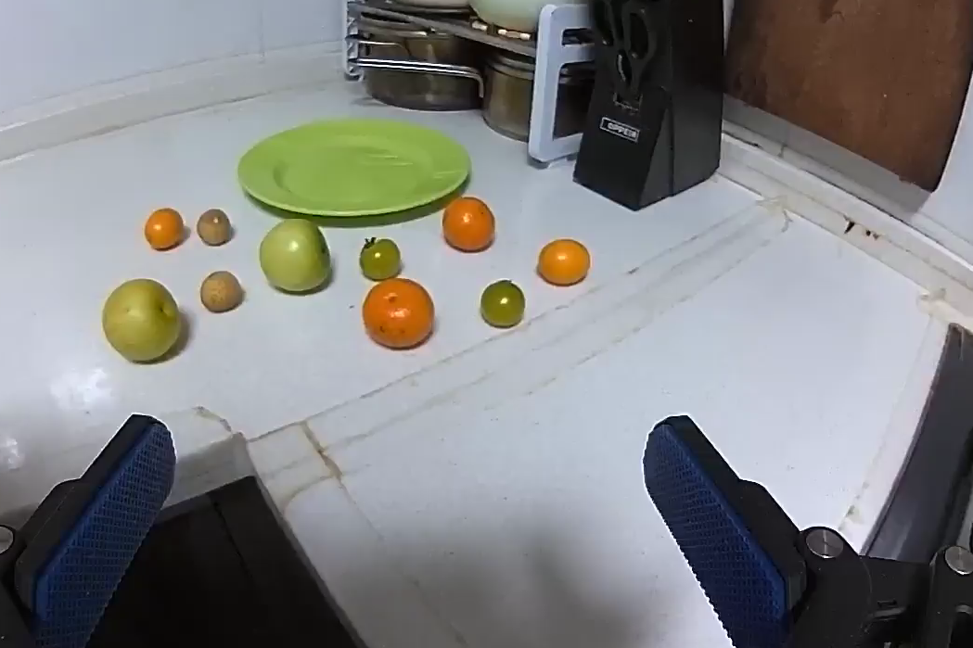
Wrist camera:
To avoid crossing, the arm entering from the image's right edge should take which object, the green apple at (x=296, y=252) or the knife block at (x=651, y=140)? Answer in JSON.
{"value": "the knife block"}
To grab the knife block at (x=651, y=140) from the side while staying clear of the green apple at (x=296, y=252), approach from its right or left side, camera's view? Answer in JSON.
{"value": "right"}
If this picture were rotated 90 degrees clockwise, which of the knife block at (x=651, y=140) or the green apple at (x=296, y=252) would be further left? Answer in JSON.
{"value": "the green apple"}
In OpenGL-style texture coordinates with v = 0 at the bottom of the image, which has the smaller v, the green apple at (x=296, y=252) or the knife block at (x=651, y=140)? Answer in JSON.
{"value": "the green apple"}
